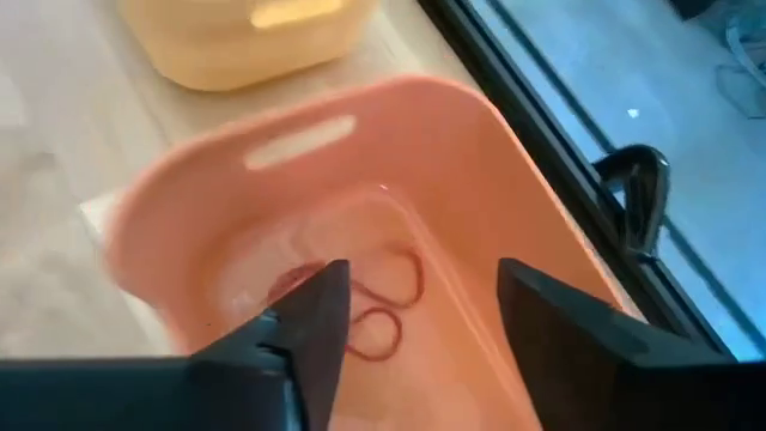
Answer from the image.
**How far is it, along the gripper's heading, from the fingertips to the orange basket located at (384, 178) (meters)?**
Roughly 0.104m.

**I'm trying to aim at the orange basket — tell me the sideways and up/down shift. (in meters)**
0.009m to the left / 0.000m up.

